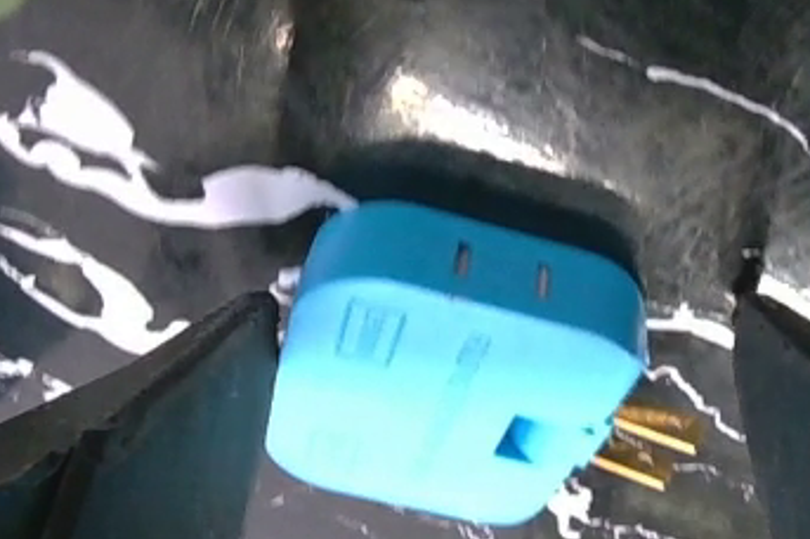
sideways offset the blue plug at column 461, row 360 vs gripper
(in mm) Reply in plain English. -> Measured sideways from the fingers, the position of the blue plug at column 461, row 360 is 6 millimeters left.
